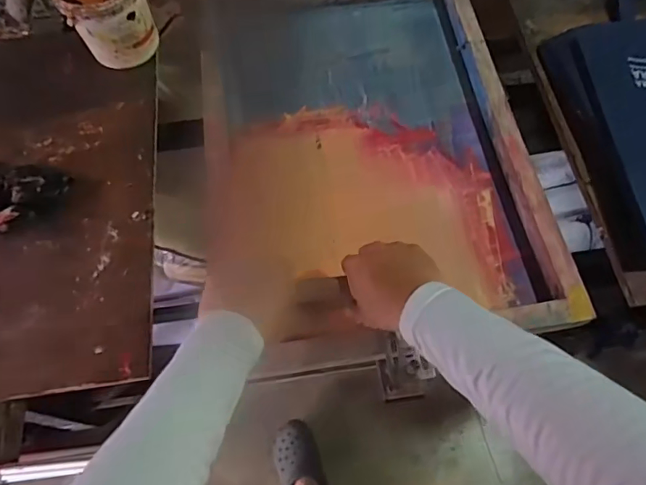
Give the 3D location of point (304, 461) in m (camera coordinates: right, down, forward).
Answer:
(-0.048, 0.574, 1.302)

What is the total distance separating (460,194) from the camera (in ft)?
2.271

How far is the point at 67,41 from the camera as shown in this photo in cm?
87.1

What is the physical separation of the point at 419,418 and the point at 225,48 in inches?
42.32

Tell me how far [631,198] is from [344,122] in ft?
1.353

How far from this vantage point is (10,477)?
53.73 inches

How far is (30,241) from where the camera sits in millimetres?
685

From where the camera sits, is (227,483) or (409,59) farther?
(227,483)

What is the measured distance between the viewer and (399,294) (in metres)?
0.472

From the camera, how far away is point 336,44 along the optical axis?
81.8cm

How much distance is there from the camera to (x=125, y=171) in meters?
0.730

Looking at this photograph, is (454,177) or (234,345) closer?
(234,345)

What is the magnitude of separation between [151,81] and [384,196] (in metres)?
0.439

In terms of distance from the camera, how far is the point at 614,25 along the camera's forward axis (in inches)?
32.00

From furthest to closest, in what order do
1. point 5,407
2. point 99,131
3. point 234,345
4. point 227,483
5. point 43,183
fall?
point 227,483, point 99,131, point 43,183, point 5,407, point 234,345

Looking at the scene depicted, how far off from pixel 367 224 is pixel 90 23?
0.502 metres

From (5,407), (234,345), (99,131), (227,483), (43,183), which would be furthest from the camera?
(227,483)

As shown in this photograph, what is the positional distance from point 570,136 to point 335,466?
3.586ft

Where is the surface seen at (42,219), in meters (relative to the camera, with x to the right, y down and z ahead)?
(-0.387, -0.032, 0.697)

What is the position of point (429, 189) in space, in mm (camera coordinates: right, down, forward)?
(155, -77, 702)

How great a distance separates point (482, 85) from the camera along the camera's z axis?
0.760m

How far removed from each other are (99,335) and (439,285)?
1.391ft

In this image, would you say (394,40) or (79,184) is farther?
(394,40)
